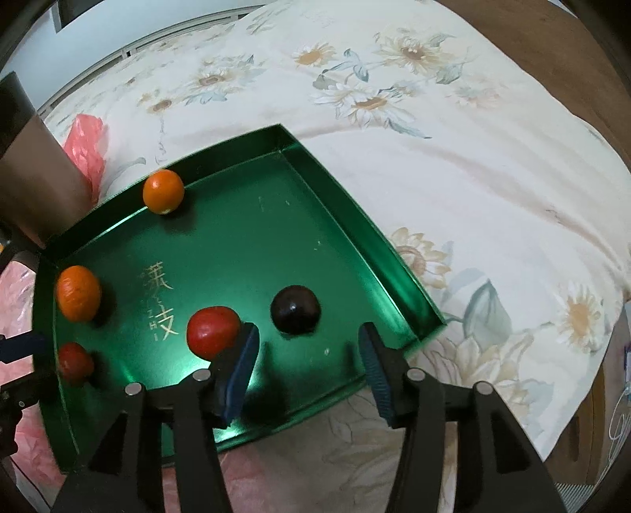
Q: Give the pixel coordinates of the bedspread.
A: (473, 158)
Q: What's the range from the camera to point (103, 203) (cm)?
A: Close to 16.2 cm.
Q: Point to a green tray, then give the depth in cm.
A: (355, 221), 16.2 cm
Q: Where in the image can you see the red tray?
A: I can't see the red tray here.
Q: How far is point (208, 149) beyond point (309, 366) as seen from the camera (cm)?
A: Just about 5.4 cm.
